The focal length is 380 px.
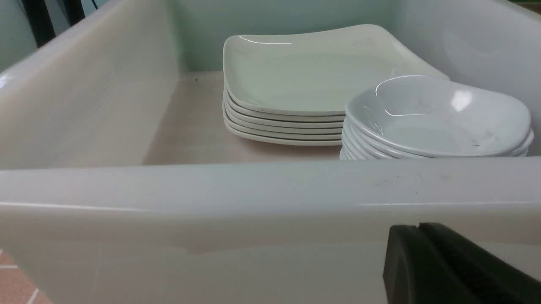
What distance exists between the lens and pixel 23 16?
1013 mm

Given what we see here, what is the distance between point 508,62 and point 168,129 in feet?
1.18

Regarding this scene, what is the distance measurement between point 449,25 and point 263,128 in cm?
25.4

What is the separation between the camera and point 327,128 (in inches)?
14.88

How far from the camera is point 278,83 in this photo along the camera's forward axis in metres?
0.47

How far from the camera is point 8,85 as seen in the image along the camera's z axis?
0.23 metres

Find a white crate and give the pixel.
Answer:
[169, 203]

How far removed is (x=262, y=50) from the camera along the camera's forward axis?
53.5 cm

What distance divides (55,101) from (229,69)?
23.8 cm

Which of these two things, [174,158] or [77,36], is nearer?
[77,36]

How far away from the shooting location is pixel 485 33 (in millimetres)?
373

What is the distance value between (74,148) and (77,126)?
0.02 metres

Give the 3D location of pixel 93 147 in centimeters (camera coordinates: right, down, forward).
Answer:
(-14.9, -0.8, 31.9)

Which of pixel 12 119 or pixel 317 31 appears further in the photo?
pixel 317 31

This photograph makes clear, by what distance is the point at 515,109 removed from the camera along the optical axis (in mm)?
287

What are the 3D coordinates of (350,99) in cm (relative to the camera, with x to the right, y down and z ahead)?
(6.4, -4.6, 31.0)

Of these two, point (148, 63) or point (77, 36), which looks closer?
point (77, 36)

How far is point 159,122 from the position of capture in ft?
1.56
